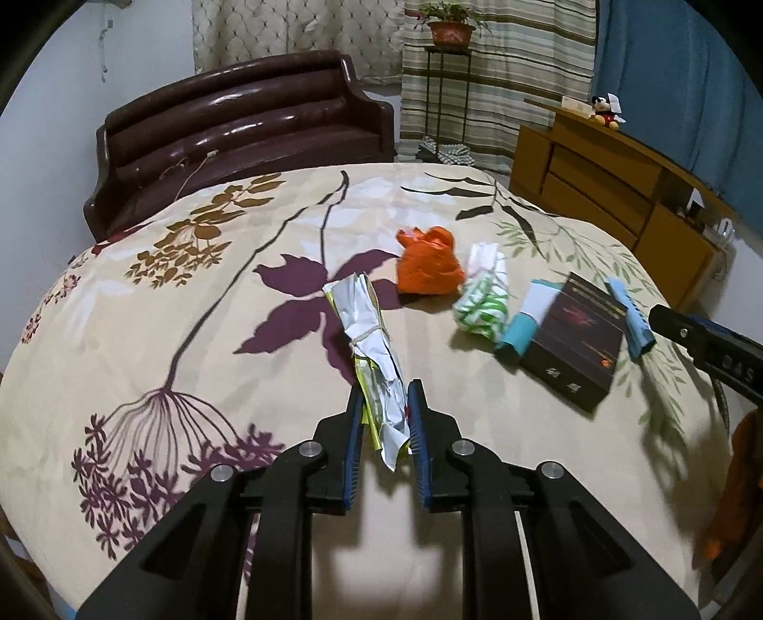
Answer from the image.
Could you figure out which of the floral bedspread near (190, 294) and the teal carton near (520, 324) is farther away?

Probably the floral bedspread.

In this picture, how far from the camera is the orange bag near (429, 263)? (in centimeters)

It's roughly 16.7 cm from the lens.

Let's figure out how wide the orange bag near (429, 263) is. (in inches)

Best guess: 1.5 in.

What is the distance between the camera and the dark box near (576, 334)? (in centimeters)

It's about 14.3 cm away.

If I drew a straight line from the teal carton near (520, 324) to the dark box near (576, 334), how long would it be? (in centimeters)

Just about 3.6 cm.

